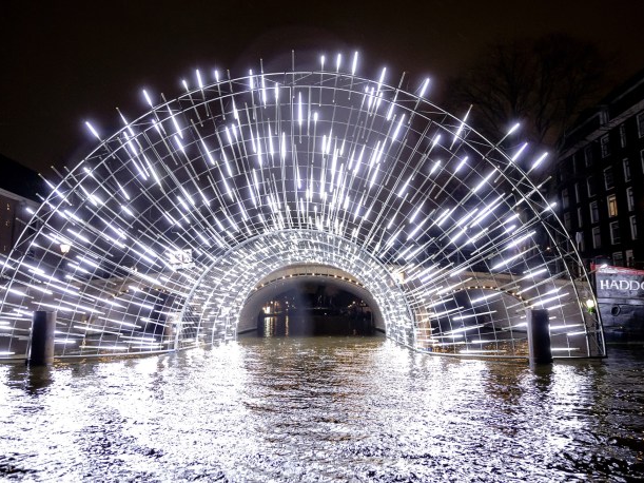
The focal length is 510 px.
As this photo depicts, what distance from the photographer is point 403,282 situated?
20726mm

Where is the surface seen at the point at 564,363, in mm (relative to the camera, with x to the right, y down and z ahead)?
(6060, 3047, 12819)

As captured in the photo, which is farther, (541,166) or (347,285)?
(347,285)

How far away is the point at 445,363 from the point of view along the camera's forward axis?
45.0 feet

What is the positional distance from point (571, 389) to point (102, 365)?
1080cm

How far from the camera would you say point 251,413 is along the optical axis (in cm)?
665

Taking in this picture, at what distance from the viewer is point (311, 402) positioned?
25.0 ft

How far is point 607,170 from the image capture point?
48552 millimetres

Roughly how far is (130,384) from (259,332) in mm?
27868

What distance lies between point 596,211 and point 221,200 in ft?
153

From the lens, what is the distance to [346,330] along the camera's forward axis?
127ft

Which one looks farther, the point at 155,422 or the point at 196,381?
the point at 196,381

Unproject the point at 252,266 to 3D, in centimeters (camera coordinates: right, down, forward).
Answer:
(-345, 123, 2505)

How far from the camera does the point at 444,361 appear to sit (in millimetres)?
14361

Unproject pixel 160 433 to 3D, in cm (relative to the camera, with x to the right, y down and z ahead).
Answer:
(-177, 211, 552)

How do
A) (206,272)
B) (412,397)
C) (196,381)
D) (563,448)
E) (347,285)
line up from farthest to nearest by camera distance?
(347,285) → (206,272) → (196,381) → (412,397) → (563,448)

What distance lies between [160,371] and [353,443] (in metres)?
7.69

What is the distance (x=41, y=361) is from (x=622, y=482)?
1247cm

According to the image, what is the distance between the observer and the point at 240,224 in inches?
1040

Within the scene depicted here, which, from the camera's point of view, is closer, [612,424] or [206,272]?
[612,424]

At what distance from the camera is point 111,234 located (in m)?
35.6

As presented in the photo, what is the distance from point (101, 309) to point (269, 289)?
11.0m

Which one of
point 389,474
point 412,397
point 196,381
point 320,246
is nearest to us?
point 389,474
